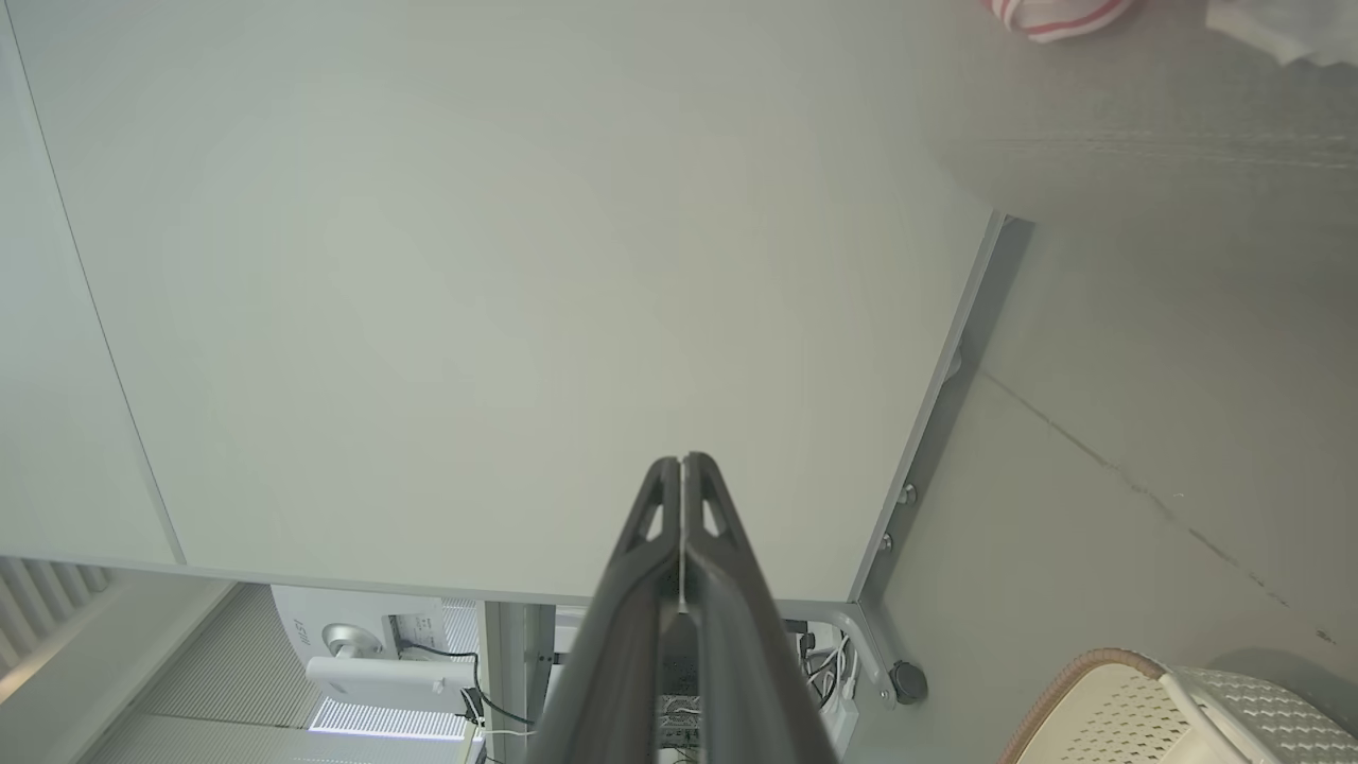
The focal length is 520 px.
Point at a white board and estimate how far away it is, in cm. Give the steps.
Pixel: (516, 245)
Endpoints: (97, 299), (957, 299)
Span in pixels = 957 − 97 = 860 px
Actual span ≈ 109.5 cm
Distance from the camera = focal length × actual span / span in pixels = 520 × 109.5 / 860 = 66.2 cm
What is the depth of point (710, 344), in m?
0.71
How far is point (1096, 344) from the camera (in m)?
0.56
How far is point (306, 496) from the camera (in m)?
0.75
